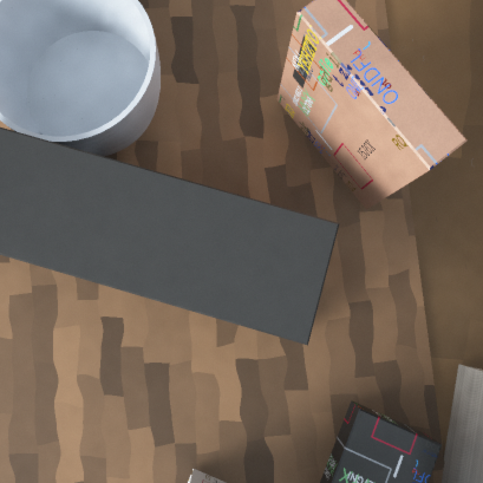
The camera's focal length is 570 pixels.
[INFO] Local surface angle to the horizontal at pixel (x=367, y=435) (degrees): 0°
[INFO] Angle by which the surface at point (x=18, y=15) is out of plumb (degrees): 3°
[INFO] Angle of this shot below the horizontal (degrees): 85°
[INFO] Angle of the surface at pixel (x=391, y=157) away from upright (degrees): 0°
